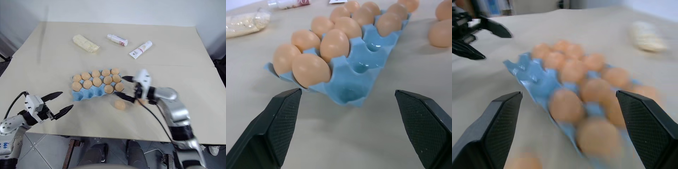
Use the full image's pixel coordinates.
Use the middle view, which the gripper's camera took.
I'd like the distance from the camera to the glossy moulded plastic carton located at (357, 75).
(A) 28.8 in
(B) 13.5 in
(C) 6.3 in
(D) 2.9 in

C

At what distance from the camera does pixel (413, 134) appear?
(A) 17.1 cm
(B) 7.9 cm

B

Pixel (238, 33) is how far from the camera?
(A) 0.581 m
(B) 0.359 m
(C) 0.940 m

B

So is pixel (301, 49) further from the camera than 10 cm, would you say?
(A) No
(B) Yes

B

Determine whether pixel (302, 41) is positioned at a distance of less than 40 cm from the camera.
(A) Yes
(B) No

A

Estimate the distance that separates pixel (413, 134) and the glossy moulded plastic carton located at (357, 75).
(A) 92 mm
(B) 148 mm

A

